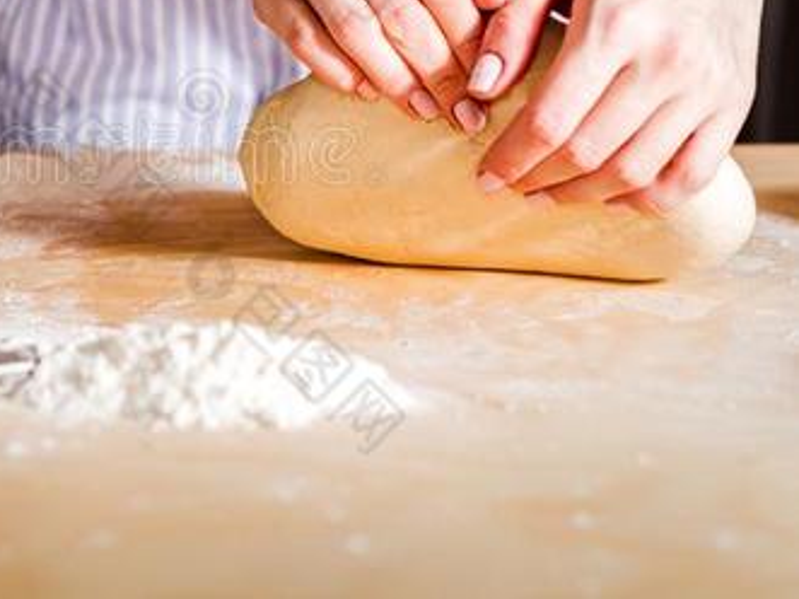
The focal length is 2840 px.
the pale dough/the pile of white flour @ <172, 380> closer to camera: pile of white flour
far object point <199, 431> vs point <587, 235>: point <587, 235>
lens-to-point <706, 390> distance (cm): 104.8
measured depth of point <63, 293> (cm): 115.9
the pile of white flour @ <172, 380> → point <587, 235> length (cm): 24.8
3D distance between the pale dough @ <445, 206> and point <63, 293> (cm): 16.8
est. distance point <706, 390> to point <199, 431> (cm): 19.7
